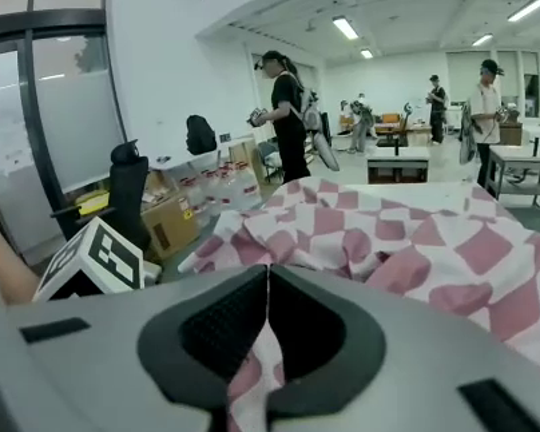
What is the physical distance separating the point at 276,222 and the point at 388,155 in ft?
5.831

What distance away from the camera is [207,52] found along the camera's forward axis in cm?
226.7

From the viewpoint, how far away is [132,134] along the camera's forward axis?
1.856m

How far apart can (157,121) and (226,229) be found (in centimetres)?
233.9

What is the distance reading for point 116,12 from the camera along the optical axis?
115.0cm

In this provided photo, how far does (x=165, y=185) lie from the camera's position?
1953 millimetres

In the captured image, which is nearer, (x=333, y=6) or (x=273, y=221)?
(x=273, y=221)

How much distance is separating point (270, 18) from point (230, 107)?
1.670 m

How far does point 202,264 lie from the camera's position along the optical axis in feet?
1.421

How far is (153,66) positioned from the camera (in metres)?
1.752

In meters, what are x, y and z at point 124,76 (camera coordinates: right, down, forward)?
(-1.613, -1.411, 1.560)

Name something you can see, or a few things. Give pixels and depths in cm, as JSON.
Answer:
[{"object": "table", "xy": [398, 159], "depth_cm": 161.4}]

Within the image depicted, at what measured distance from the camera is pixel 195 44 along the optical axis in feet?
6.798

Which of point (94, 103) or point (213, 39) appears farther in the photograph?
point (213, 39)

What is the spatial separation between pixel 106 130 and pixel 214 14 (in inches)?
78.23

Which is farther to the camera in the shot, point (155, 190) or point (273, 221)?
point (155, 190)

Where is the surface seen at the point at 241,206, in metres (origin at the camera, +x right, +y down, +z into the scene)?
(-0.330, -0.102, 2.322)

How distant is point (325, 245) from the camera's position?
0.364m
